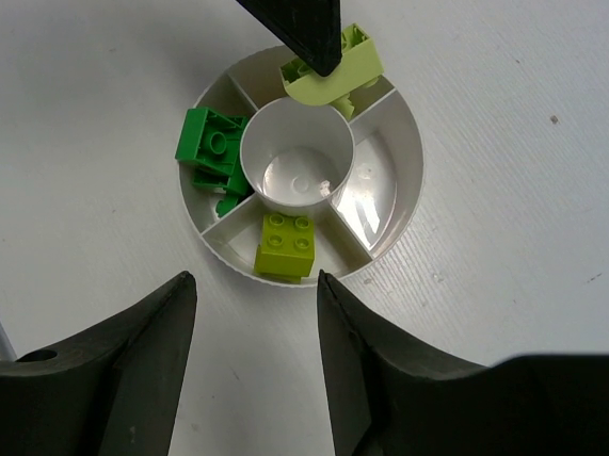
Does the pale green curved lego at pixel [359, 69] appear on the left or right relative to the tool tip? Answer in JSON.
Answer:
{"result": "right"}
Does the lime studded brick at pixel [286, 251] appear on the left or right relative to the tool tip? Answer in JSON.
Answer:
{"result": "right"}
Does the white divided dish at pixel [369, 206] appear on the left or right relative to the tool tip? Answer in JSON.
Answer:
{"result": "right"}
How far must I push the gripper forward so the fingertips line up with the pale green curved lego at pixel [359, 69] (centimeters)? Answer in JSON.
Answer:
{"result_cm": 11.5}
